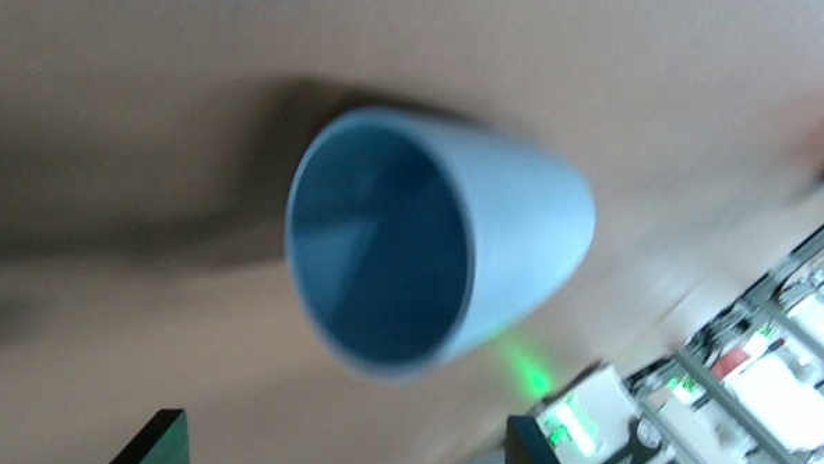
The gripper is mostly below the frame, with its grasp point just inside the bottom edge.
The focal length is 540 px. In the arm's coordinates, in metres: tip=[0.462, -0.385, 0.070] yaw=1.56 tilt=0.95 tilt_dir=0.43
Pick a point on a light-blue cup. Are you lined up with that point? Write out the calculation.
Light-blue cup: at (430, 229)
Spot straight below the gripper: (247, 265)
Offset right in the image ≈ 0.072 m
Offset up in the image ≈ -0.006 m (as if seen from straight overhead; perspective puts the point's pixel above the landing spot)
Image right, in the arm's axes = (cos(yaw), sin(yaw)) = (cos(1.56), sin(1.56)) = (0.011, 1.000)
Image up, in the arm's axes = (-sin(yaw), cos(yaw)) = (-1.000, 0.011)
Move = offset right × image right + offset up × image up = 0.072 × (0.011, 1.000) + (-0.006) × (-1.000, 0.011) = (0.007, 0.072) m
Target = tip + move = (0.462, -0.385) + (0.007, 0.072) = (0.469, -0.313) m
Length of the move = √(0.007² + 0.072²) = 0.072 m
Lined up (within 0.02 m)? 0.072 ≥ 0.02, so no
